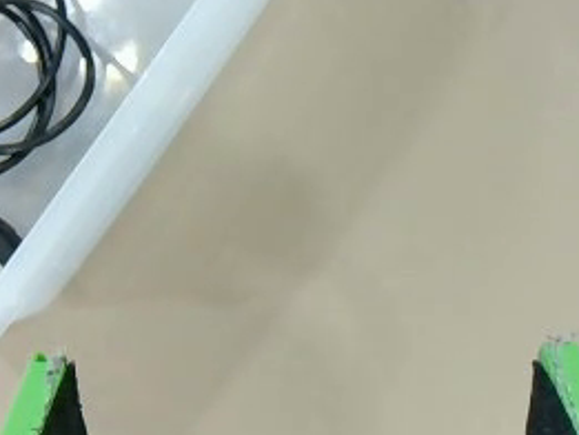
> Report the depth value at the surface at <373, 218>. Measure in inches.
17.3 inches
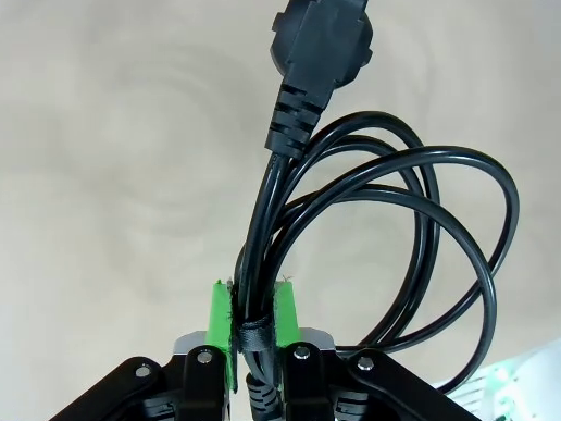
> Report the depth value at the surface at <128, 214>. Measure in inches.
10.3 inches
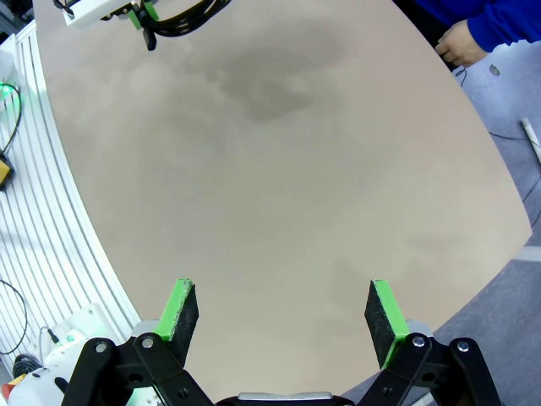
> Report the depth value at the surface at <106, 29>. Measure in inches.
16.1 inches
